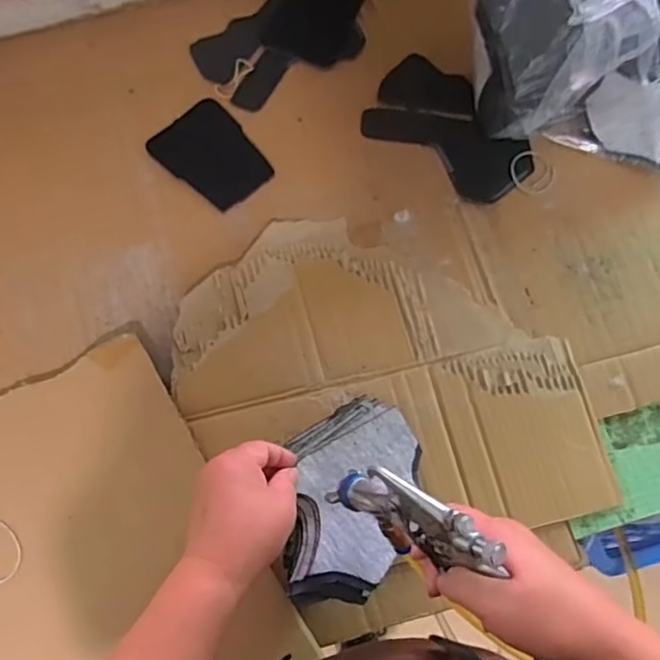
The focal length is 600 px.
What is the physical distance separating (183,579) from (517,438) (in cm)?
37.2

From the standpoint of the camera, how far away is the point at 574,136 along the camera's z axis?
71.4 centimetres

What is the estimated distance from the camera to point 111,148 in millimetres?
678

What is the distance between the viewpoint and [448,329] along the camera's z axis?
2.095 ft

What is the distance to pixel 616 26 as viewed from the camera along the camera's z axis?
1.866 feet

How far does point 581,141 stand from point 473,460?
371mm

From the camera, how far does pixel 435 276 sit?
0.655 metres

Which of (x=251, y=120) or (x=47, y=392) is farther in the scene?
(x=251, y=120)

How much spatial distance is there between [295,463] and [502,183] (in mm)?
400

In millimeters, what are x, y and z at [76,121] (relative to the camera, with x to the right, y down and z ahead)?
(-292, -235, 686)

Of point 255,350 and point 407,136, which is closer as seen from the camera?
point 255,350

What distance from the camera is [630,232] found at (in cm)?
69.8

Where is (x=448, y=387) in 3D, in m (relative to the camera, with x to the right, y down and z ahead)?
(0.115, 0.061, 0.618)

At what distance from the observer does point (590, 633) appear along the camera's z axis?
325 millimetres

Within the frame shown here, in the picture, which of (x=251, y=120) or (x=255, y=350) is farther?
(x=251, y=120)

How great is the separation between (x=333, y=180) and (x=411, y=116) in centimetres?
11.5

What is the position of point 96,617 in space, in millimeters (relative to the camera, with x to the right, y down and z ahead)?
(-214, 264, 508)

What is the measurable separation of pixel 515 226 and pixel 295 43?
1.096ft

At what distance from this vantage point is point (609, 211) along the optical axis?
701mm

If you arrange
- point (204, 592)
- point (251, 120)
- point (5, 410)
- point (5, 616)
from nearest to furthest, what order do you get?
point (204, 592), point (5, 616), point (5, 410), point (251, 120)

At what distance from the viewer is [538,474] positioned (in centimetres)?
60.3

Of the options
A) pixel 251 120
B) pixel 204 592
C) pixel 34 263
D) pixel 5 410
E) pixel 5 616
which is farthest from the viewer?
pixel 251 120

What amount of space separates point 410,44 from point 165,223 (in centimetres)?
35.4
